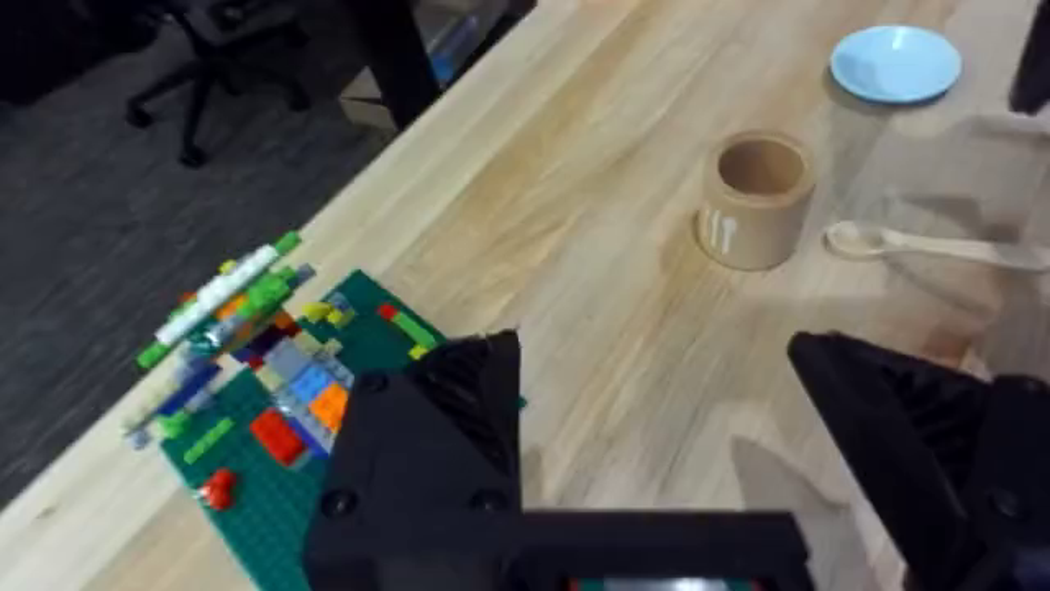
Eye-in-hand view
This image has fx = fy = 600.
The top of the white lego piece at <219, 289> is 10.5 centimetres above the table.
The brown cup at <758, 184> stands 5.8 centimetres high.
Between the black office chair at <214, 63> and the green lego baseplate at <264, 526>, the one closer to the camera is the green lego baseplate.
